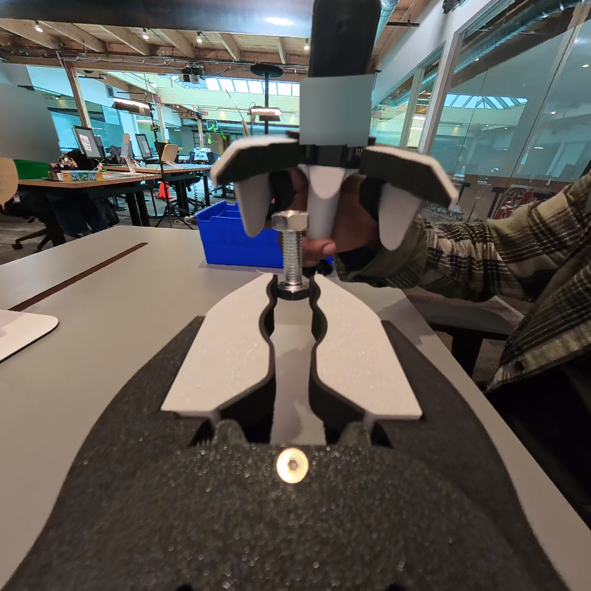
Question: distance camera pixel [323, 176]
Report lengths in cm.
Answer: 19.0 cm

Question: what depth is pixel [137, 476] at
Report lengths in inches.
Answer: 1.9 in

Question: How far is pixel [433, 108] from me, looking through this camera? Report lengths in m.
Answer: 3.417 m

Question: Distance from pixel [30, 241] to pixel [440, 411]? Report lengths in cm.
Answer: 397.7 cm

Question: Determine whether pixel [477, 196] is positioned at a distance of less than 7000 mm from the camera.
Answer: yes

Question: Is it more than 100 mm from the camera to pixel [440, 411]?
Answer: no

